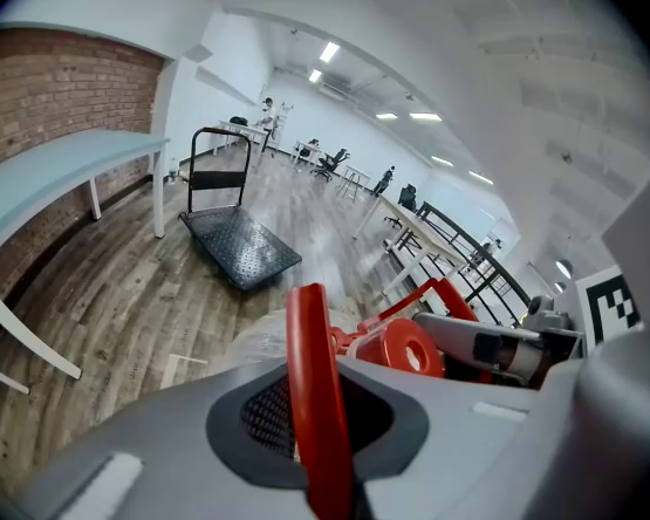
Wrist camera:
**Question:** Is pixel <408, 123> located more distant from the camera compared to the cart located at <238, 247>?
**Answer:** Yes

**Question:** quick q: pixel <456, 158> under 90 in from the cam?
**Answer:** No

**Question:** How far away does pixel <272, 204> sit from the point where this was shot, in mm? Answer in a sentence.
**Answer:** The camera is separated from pixel <272, 204> by 2262 mm.

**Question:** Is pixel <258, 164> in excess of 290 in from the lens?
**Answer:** No

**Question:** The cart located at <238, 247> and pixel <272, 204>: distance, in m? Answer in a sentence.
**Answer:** distance from the cart located at <238, 247> to pixel <272, 204> is roughly 1.326 m

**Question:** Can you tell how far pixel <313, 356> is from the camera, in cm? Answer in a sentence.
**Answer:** From the viewpoint of this photo, pixel <313, 356> is 7.1 cm away.

